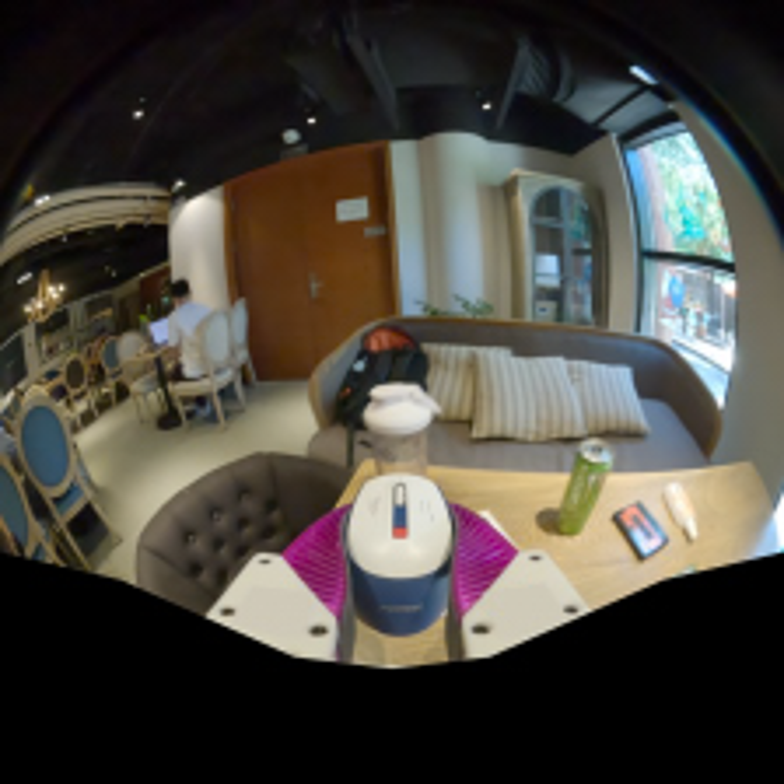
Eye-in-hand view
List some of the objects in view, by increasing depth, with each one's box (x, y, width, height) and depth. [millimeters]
1. green beverage can: [556, 438, 56, 98], 339 mm
2. clear plastic blender cup: [364, 385, 77, 91], 407 mm
3. brown tufted leather armchair: [136, 452, 214, 160], 505 mm
4. striped pillow: [567, 360, 84, 74], 1058 mm
5. striped pillow: [472, 354, 116, 87], 1133 mm
6. striped pillow: [424, 343, 87, 77], 1367 mm
7. black backpack: [336, 326, 91, 140], 1449 mm
8. glass display cabinet: [504, 172, 105, 154], 2015 mm
9. blue upholstered chair: [168, 312, 77, 115], 2279 mm
10. blue upholstered chair: [228, 298, 31, 87], 2774 mm
11. brown wooden door: [228, 144, 168, 234], 3004 mm

